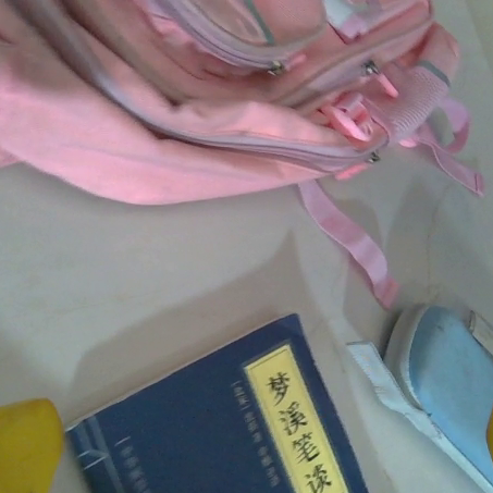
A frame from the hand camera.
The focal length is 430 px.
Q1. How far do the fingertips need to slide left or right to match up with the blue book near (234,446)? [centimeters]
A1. 1.8 cm left

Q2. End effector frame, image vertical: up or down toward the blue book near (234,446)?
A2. down

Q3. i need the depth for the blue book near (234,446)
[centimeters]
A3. 21.0 cm

